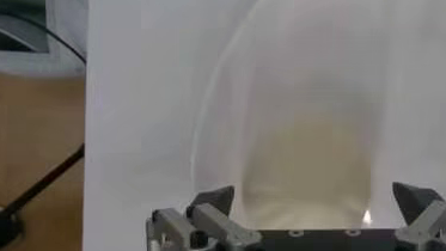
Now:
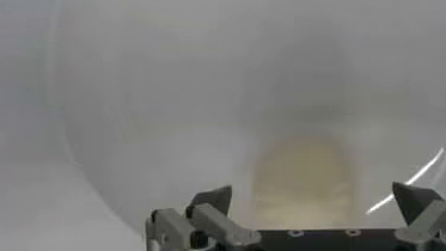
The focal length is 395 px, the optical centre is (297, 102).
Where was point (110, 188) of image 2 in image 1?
out of view
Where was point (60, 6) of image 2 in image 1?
[209, 94]
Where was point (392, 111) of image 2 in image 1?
out of view
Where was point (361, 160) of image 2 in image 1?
out of view
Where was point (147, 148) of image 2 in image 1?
out of view
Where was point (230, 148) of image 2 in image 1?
out of view
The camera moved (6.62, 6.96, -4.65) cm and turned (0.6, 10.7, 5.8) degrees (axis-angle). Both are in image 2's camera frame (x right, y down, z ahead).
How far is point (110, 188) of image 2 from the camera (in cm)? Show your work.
Same point in image 1: out of view, so can't triangulate
Estimated depth ≈ 28.5 cm
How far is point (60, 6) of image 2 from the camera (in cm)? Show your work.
Same point in image 1: (209, 94)
Lens distortion: small
Corrected for the turn = (209, 94) rotated by (-0.6, -10.7, -5.8) degrees = (127, 111)
Shift in y = 111 - 6 = 105 px
Pixels from centre = 111 - 102 = 9 px
Depth = (focal length * move down - pixels from centre * move ahead) / shift = (395 * 6.96 - 9 * (-4.65)) / 105 = (2749.2 - (-41.85)) / 105 = 2791.05 / 105 = 26.6 cm
